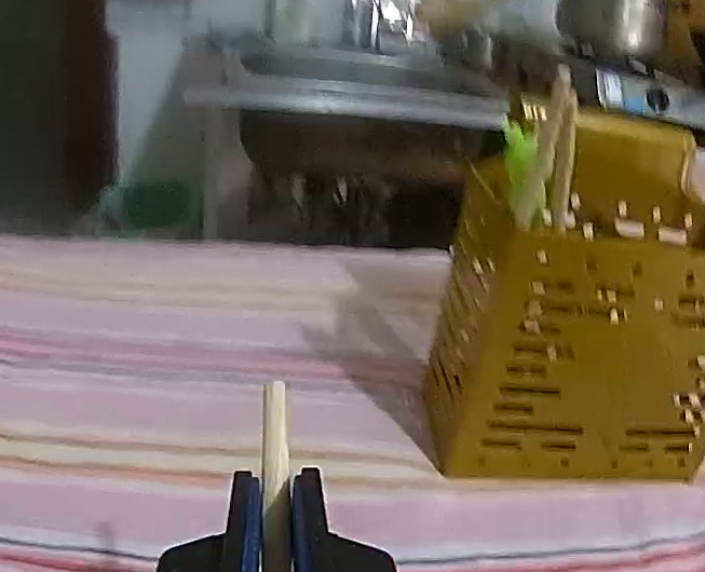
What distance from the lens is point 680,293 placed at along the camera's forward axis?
0.889 feet

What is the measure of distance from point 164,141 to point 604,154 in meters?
1.384

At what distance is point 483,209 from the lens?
0.294 meters

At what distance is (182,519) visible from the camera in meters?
0.256

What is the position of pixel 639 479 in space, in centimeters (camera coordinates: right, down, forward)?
(15.5, 9.9, 32.2)

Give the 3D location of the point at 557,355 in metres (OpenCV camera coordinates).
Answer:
(0.090, 0.029, 0.282)

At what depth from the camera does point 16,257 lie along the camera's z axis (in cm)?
41.6

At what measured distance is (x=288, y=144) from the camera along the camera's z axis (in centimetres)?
110.1

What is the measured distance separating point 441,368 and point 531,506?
3.33 inches

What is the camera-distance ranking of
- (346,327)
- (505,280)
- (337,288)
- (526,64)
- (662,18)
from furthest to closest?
1. (526,64)
2. (662,18)
3. (337,288)
4. (346,327)
5. (505,280)

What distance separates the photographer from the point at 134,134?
1.521 metres

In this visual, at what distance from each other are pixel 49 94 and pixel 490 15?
106.7 cm

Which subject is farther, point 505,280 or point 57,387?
point 57,387

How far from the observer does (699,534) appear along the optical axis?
0.928ft

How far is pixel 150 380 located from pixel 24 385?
6.6 cm

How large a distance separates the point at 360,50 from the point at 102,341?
1215mm

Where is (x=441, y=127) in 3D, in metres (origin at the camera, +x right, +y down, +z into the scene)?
(0.155, -0.272, 1.126)

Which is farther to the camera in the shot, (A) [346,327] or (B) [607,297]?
(A) [346,327]

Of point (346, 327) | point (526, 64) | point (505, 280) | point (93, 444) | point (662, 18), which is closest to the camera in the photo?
point (505, 280)

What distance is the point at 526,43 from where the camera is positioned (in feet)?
4.609

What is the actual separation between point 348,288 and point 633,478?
0.718ft

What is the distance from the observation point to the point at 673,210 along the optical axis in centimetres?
33.7

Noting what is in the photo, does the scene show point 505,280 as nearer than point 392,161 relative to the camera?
Yes
